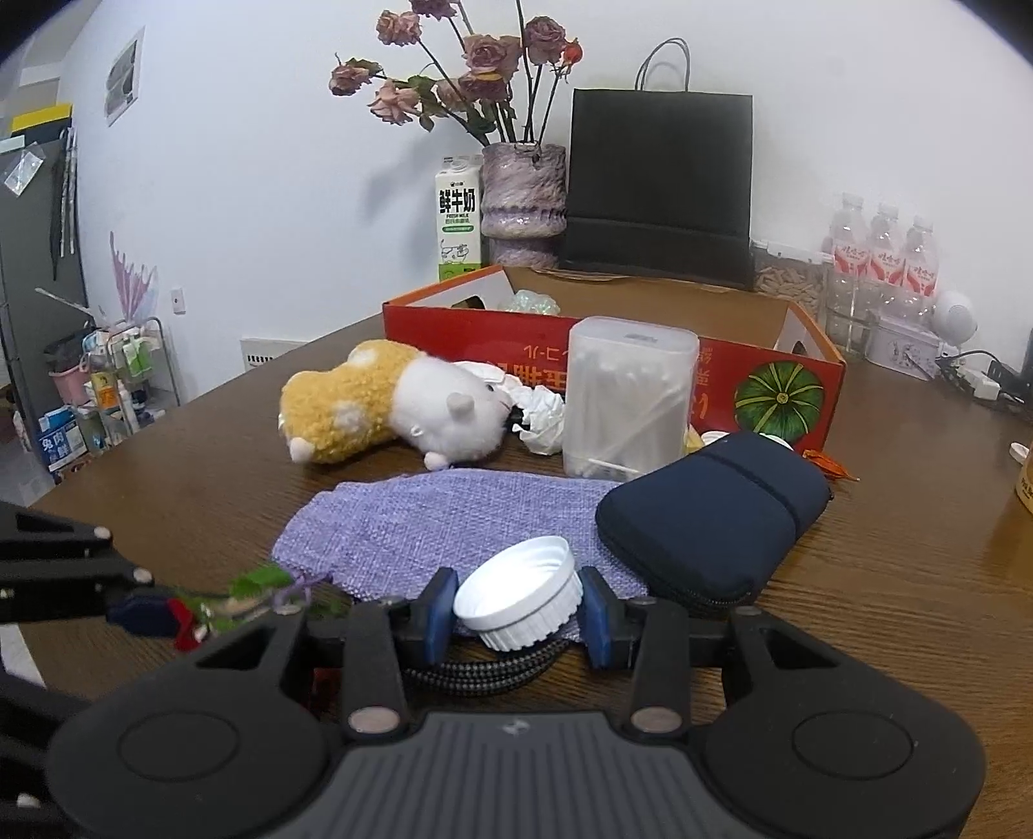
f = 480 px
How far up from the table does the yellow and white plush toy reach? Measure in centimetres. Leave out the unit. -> 5.8
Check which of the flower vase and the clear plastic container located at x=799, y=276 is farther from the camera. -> flower vase
